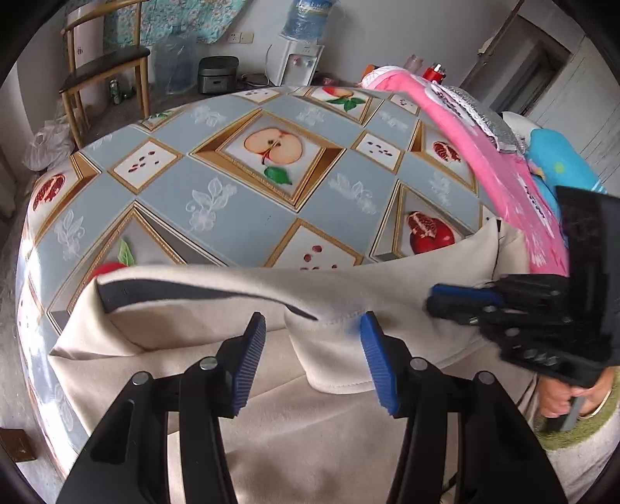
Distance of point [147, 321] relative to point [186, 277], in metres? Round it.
0.06 metres
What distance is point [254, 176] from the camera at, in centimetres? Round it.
22 centimetres
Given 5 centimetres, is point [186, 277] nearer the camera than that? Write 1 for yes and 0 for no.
0
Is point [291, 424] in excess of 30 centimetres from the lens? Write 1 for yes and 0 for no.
0
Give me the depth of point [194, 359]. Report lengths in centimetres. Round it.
12 centimetres
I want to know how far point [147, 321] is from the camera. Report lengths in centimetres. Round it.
13 centimetres
